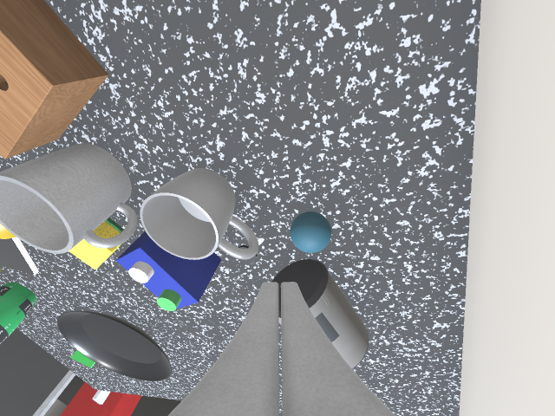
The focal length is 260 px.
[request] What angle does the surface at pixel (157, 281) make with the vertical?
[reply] 90°.
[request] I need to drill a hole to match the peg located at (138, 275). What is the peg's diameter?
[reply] 2.1 cm.
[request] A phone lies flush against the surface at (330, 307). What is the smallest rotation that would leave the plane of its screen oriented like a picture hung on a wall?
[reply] 30°.
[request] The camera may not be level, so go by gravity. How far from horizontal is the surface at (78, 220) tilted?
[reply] 89°.
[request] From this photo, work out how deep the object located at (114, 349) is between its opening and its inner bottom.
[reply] 1.9 cm.
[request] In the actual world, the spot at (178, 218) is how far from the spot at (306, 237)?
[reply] 13.8 cm.
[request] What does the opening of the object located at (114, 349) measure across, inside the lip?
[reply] 23.0 cm.
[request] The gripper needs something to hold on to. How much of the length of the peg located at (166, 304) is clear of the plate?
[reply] 1.1 cm.
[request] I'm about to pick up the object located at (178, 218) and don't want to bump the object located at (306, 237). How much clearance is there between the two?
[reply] 3.4 cm.
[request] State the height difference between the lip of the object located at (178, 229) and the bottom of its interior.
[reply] 5.1 cm.
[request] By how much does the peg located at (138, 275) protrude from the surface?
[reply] 1.0 cm.
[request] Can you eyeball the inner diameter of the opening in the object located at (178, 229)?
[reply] 6.9 cm.
